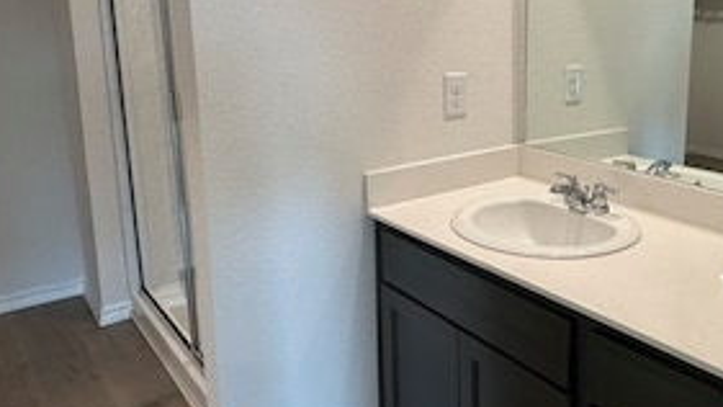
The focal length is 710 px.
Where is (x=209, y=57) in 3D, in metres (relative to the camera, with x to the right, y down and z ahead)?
(-0.31, -0.33, 1.69)

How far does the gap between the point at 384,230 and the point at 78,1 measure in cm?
173

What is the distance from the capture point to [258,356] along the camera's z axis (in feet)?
6.30

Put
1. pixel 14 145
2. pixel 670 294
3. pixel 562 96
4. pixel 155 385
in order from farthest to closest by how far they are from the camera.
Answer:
pixel 14 145 > pixel 155 385 > pixel 562 96 > pixel 670 294

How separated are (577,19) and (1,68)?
2.46 meters

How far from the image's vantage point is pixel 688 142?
1679 millimetres

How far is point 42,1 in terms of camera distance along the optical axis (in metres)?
3.36

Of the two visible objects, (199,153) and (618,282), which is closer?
(618,282)

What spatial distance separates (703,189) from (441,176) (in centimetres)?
75

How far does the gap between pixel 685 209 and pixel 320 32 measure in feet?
3.32

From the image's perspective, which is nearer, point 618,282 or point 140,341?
point 618,282

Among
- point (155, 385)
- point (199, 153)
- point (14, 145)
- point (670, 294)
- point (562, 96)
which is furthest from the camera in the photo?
point (14, 145)

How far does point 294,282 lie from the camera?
6.30 ft

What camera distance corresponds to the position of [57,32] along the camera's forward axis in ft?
11.1

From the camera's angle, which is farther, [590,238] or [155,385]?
[155,385]

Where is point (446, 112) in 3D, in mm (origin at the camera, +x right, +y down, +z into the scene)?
(252, -262, 2028)

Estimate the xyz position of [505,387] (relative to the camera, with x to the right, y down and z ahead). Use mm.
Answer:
(319, 399, 1533)

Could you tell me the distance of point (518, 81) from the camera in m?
2.13

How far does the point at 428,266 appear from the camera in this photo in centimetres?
176

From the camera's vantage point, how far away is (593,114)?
197cm

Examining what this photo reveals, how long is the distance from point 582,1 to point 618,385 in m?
1.20

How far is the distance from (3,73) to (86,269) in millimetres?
887

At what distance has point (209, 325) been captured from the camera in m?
1.87
